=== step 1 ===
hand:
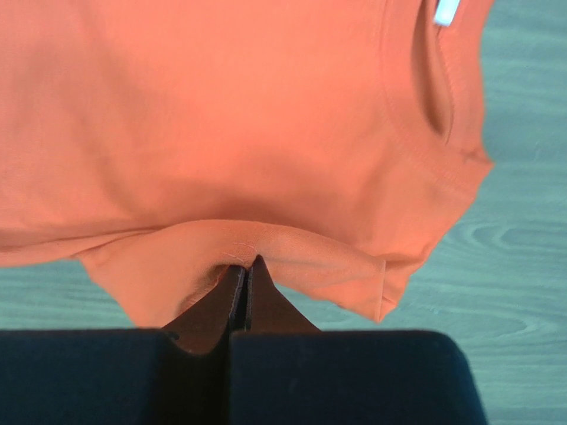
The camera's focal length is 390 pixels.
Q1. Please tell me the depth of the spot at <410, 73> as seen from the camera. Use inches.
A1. 9.1

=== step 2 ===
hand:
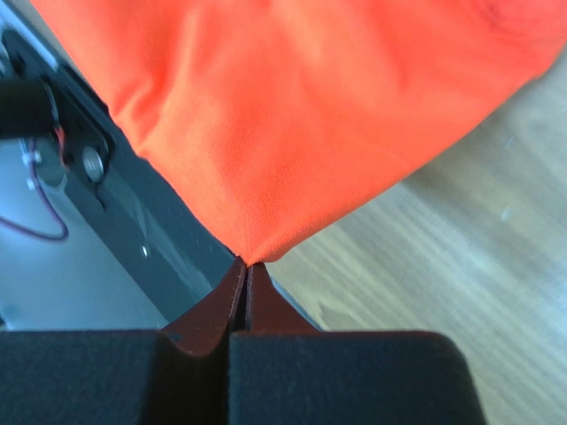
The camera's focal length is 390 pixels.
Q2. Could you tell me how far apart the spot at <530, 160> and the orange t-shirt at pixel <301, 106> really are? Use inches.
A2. 4.5

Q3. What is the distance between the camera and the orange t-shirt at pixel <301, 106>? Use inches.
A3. 7.0

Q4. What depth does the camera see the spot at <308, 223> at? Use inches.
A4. 5.6

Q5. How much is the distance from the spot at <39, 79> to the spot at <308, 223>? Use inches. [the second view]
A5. 14.7

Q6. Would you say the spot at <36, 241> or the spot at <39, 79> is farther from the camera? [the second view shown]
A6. spot at <36, 241>

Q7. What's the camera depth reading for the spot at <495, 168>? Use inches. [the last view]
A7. 8.0

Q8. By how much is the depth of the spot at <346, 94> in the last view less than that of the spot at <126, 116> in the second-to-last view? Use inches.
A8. 1.5

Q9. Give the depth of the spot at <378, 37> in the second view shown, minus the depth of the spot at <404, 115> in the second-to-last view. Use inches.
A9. -2.2

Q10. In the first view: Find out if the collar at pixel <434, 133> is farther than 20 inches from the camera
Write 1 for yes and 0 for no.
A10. 0

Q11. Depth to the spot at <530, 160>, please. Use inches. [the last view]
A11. 7.6

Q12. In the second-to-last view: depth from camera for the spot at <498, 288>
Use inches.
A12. 11.9

